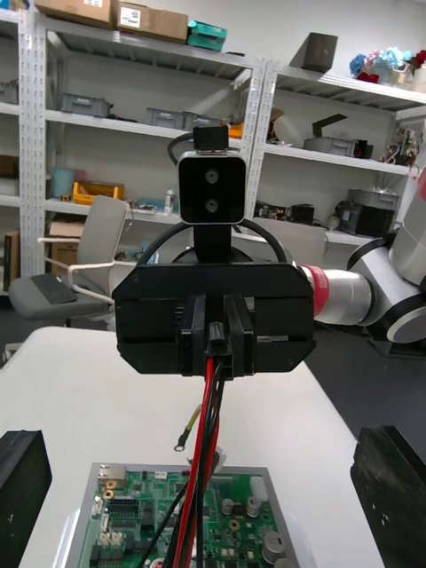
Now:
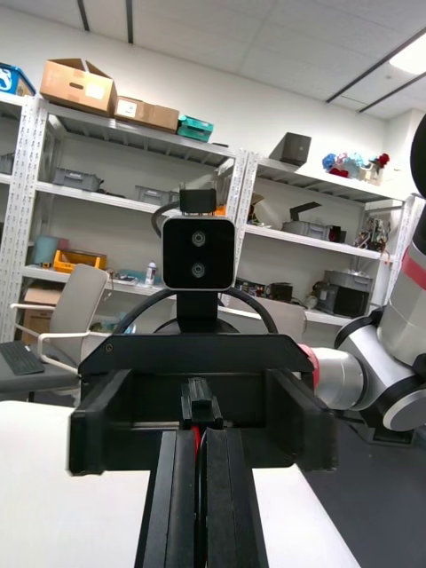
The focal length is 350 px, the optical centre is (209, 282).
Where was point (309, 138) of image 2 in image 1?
[335, 38]
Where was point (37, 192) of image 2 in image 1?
[47, 121]
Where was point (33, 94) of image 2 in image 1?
[27, 7]
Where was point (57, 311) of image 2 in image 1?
[82, 243]
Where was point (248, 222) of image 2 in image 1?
[268, 141]
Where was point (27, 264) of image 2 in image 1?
[47, 198]
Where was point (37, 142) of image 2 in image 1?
[40, 65]
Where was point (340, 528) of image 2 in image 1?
[352, 428]
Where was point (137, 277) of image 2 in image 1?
[156, 205]
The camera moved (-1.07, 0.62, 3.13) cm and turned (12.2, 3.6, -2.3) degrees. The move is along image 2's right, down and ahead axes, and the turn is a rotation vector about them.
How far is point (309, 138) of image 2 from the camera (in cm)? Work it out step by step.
In image 1: (335, 38)
Lens distortion: too large to triangulate
Estimated depth ≈ 233.7 cm
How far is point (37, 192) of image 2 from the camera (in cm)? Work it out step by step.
In image 1: (47, 121)
Lens distortion: small
Without the rotation = (47, 121) rotated by (-12.2, -3.6, 2.3) degrees = (37, 195)
Disparity in y = 195 - 192 = 3 px, too small to triangulate
Estimated depth ≈ 233.6 cm
